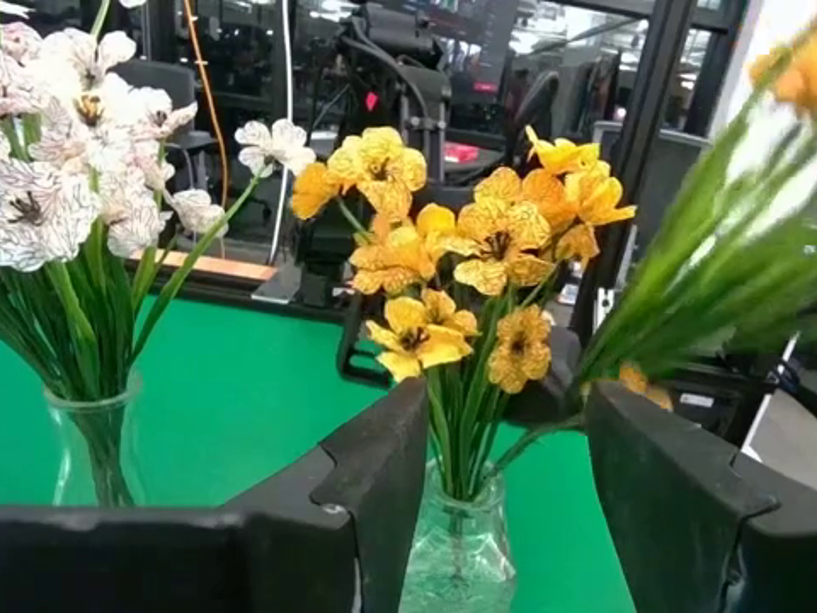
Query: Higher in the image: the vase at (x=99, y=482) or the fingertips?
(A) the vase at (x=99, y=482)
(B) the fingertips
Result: (B)
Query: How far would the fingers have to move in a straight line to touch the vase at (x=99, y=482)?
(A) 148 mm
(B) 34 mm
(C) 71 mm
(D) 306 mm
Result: (D)
